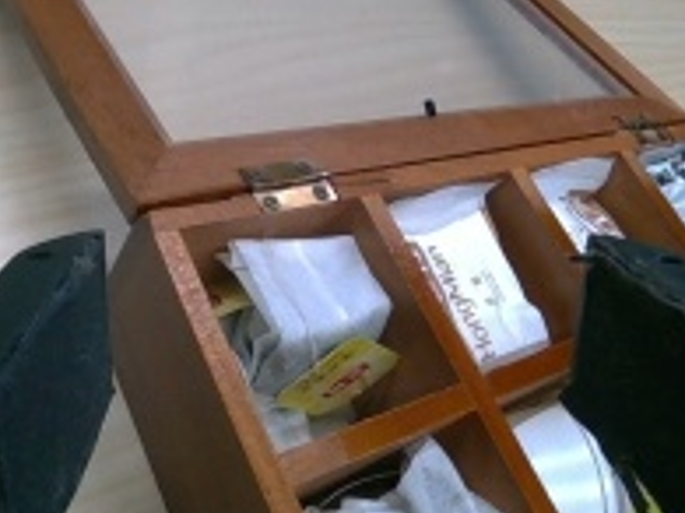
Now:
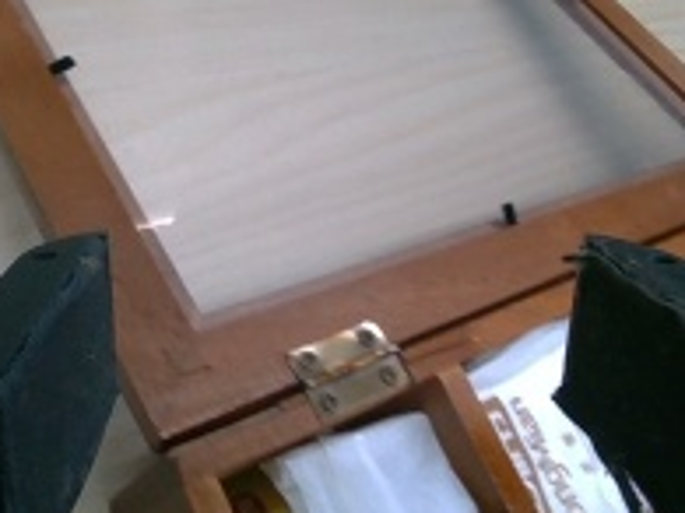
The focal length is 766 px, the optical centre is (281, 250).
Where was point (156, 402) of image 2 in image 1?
[134, 183]
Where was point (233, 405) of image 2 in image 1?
[195, 192]
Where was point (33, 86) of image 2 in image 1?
out of view
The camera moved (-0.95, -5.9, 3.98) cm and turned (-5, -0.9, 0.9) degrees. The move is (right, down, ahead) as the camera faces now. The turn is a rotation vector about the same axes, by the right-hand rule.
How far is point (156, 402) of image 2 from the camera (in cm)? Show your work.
Match in image 1: (134, 183)
Lens distortion: small
Without the rotation = (134, 183) rotated by (5, 0.9, -0.9) degrees = (143, 118)
Shift in y = 118 − 402 = -284 px
Pixels from centre = 118 − 250 = -132 px
Depth = (focal length × move down − pixels from centre × move ahead) / shift = (766 × (-5.9) − (-132) × 3.98) / (-284) = (-4519.4 − (-525.36)) / (-284) = -3994.04 / (-284) = 14.1 cm
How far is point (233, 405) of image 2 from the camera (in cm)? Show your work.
Match in image 1: (195, 192)
Lens distortion: small
Without the rotation = (195, 192) rotated by (5, 0.9, -0.9) degrees = (205, 126)
Shift in y = 126 − 405 = -279 px
Pixels from centre = 126 − 250 = -124 px
Depth = (focal length × move down − pixels from centre × move ahead) / shift = (766 × (-5.9) − (-124) × 3.98) / (-279) = (-4519.4 − (-493.52)) / (-279) = -4025.88 / (-279) = 14.4 cm
